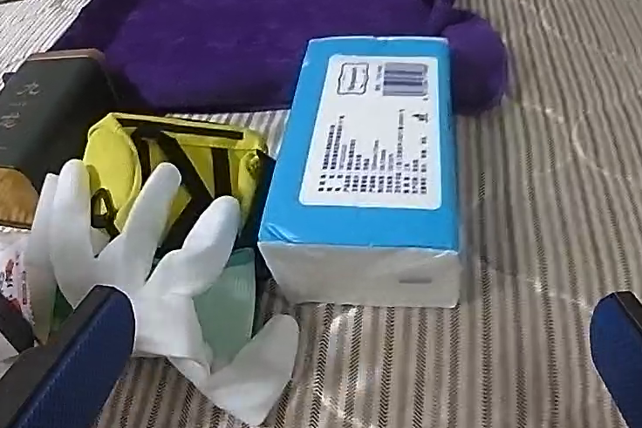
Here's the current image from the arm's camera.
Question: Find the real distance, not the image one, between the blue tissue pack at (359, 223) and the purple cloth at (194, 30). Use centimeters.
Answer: My estimate is 30.7 centimeters.

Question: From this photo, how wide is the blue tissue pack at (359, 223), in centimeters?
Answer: It's about 8.7 centimeters across.

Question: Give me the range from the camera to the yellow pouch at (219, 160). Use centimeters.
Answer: The depth is 29.0 centimeters.

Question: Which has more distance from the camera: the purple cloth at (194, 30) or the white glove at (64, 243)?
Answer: The purple cloth, it's more distant.

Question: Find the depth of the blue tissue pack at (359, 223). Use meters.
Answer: That's 0.233 meters.

